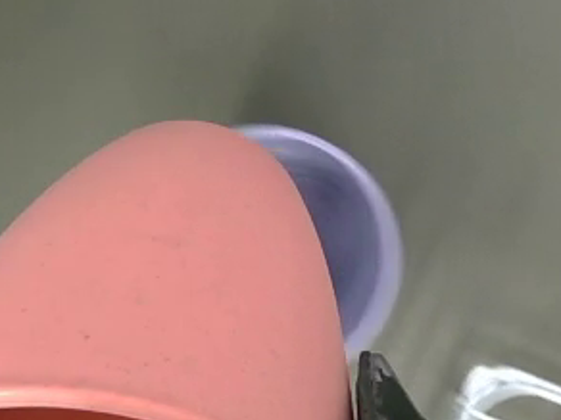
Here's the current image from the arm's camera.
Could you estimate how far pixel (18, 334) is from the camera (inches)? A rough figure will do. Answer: 4 inches.
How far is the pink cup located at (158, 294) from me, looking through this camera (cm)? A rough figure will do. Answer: 10 centimeters.
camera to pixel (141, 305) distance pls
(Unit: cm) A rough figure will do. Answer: 10 centimeters.
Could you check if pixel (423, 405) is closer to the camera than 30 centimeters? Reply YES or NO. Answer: NO.
